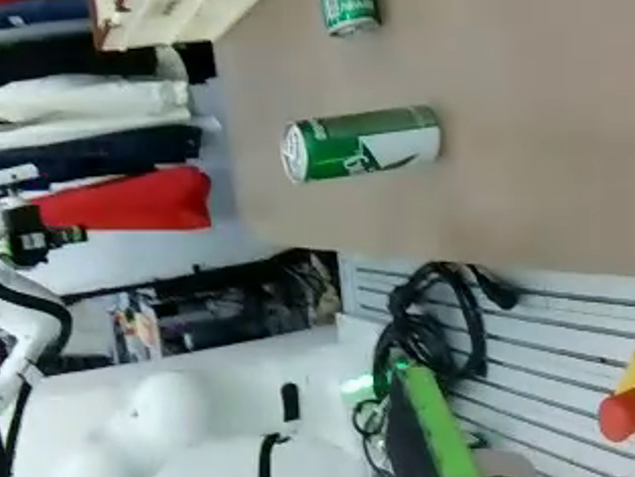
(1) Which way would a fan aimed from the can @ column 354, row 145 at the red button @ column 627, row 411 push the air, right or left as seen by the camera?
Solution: right
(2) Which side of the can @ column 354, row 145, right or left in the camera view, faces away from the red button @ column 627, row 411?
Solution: left
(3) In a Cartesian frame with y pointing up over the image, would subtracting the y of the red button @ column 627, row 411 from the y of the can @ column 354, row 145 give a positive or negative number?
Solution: positive
